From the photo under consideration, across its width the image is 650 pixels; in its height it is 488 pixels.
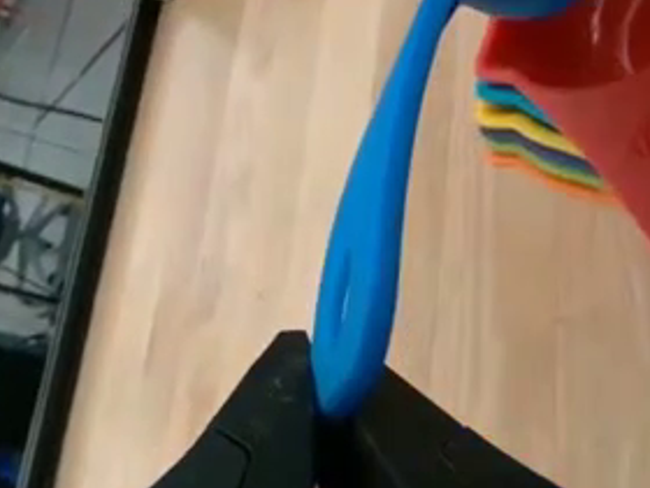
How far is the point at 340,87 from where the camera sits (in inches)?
13.66

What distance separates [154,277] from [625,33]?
0.361 m

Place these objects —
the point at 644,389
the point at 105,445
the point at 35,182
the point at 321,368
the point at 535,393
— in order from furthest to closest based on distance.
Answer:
the point at 35,182, the point at 105,445, the point at 535,393, the point at 644,389, the point at 321,368

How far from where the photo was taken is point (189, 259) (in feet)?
1.387

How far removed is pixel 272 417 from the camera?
0.255 feet

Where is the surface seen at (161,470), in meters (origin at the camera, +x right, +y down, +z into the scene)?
(-0.084, 0.115, 0.375)

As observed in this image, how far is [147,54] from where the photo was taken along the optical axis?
60.7 cm

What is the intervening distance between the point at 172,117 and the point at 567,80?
1.325 ft

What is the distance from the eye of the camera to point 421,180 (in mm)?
280

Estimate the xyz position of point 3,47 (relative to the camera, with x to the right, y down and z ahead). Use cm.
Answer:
(-211.0, -128.8, 471.1)

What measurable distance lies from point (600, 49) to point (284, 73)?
271 millimetres

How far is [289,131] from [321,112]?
0.087ft

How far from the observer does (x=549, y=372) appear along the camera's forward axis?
0.211 metres

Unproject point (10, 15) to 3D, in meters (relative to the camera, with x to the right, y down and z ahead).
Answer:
(-2.076, -1.510, 4.743)

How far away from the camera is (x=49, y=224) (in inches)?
137.76

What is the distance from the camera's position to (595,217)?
214 millimetres

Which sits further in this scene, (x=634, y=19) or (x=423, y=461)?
(x=634, y=19)

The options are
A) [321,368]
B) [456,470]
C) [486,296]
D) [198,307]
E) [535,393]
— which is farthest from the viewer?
[198,307]

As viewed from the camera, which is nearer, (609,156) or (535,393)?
(609,156)

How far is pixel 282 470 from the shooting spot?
67mm

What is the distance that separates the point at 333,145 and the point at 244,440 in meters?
0.271

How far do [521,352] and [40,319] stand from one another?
3292 mm

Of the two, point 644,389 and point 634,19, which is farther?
point 644,389
